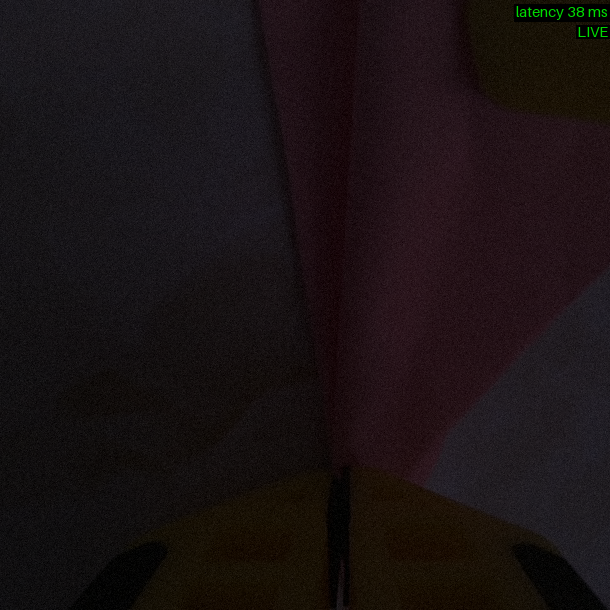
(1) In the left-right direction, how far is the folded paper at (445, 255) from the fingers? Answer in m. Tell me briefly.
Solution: Should be 0.020 metres to the right.
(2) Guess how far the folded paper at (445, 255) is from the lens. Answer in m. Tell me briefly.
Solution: Estimated at 0.094 metres.
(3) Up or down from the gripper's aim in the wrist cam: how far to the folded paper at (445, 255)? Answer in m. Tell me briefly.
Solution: It's 0.040 metres up.
